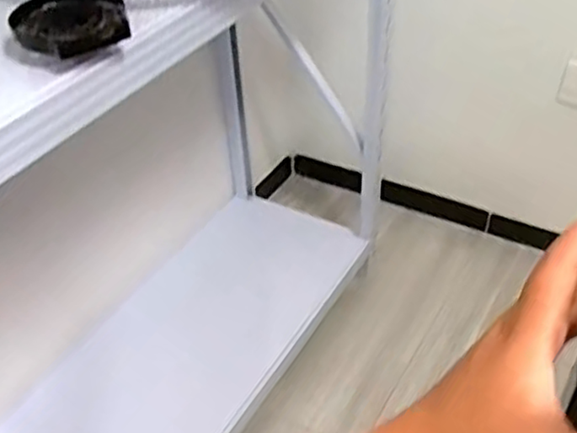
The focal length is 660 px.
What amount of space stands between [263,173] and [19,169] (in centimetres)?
130.5

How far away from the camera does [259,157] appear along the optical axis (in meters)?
1.879

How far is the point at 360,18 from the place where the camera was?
1.353 meters

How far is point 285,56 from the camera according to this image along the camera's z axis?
1.710m

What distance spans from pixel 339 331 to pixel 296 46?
2.362 feet

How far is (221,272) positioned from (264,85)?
0.495 m

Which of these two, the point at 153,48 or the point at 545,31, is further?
the point at 545,31

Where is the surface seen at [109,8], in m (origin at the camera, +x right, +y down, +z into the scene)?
(-0.191, -0.220, 0.728)

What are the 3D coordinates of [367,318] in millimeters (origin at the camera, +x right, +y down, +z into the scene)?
(207, 269, 1701)

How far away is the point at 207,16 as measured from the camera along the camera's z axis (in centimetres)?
80.3

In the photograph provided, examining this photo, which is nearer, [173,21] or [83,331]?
[173,21]

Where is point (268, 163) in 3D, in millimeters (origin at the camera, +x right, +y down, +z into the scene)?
(-57, -147, 1908)

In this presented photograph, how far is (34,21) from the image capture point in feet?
2.347

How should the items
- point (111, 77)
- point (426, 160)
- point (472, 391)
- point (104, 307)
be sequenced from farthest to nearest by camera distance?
point (426, 160)
point (104, 307)
point (111, 77)
point (472, 391)

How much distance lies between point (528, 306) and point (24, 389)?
4.038 ft

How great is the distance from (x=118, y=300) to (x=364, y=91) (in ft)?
2.329

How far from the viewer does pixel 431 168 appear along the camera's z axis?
1.629 metres

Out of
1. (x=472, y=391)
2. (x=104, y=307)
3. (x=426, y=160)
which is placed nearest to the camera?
(x=472, y=391)

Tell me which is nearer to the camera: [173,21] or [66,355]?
[173,21]

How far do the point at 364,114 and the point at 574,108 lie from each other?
48.8 cm

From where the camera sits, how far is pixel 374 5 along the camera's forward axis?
1.288 m

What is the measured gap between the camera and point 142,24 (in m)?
0.729

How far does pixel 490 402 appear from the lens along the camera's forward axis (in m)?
0.288
